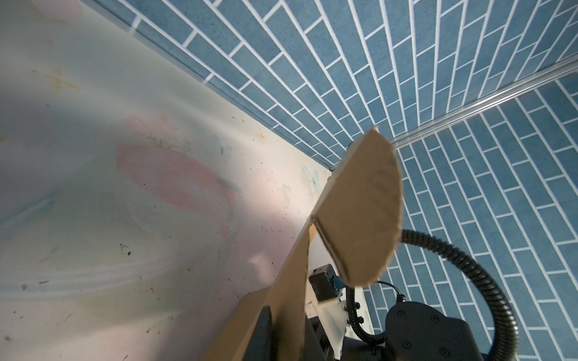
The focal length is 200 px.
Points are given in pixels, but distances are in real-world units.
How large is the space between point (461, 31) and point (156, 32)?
568 mm

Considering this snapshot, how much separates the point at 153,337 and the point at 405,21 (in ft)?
1.888

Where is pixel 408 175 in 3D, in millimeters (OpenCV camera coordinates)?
(475, -75, 757)

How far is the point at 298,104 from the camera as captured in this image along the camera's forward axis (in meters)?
0.513

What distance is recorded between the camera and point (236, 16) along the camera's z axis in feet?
1.035

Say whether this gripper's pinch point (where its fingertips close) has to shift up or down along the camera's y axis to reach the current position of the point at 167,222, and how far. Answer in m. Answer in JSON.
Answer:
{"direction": "up", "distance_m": 0.023}

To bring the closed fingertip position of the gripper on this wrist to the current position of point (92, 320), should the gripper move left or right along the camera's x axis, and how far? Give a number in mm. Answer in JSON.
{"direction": "left", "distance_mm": 155}

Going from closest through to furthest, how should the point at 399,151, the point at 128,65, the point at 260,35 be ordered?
the point at 128,65, the point at 260,35, the point at 399,151

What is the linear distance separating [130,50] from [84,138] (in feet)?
0.483

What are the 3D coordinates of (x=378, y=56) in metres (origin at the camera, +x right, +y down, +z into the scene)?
(0.203, -0.276, 0.424)

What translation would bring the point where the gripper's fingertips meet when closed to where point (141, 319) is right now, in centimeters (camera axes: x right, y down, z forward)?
(-13.2, 5.8, 9.9)

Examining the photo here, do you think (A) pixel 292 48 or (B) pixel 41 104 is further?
(A) pixel 292 48

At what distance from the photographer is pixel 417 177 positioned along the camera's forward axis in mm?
739

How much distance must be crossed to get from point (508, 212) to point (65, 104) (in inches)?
38.25

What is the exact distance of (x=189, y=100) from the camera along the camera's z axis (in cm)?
32.8

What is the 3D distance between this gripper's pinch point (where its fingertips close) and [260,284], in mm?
254

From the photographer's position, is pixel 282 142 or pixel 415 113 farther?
pixel 415 113

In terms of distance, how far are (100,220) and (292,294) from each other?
0.674 ft

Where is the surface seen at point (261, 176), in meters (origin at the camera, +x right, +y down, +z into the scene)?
(-0.042, -0.040, 0.429)

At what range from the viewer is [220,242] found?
0.963ft

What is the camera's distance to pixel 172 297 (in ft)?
0.724

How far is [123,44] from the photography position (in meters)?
0.266

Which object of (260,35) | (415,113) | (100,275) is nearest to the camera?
(100,275)

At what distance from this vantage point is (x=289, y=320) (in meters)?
0.081

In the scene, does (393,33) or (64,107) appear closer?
(64,107)

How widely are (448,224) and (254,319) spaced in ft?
2.371

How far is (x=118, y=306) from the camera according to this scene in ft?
0.598
